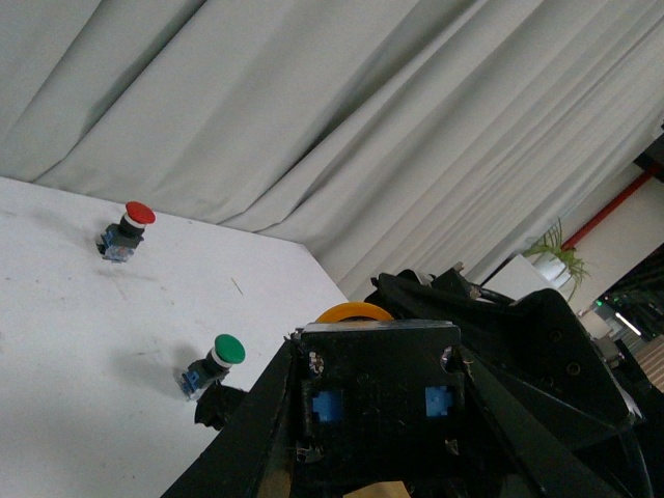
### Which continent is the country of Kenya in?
Kenya is in Africa.

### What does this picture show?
A black robot gripper is over a white table holding a red-topped and a green-topped push button, with a pale curtain behind and a potted plant off to the right.

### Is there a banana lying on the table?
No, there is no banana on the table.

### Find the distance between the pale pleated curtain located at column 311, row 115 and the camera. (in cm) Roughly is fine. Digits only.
71

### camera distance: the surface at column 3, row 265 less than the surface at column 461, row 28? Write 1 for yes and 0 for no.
1

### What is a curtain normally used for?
It is normally used to cover a window or screen off an area for privacy or to block light.

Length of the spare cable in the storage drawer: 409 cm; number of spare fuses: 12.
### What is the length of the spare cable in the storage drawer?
The spare cable is 409 cm long.

